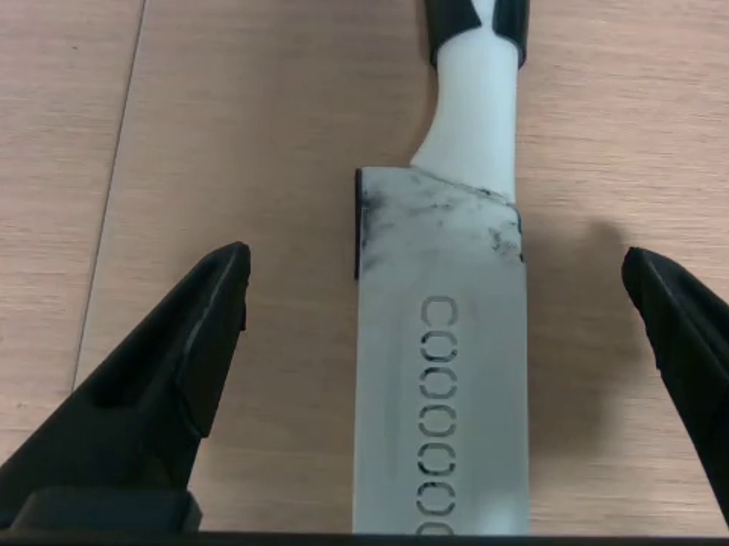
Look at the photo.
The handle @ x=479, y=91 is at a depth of 14 centimetres.
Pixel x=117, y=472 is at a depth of 7 centimetres.
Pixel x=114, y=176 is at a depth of 17 centimetres.
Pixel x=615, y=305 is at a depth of 16 centimetres.
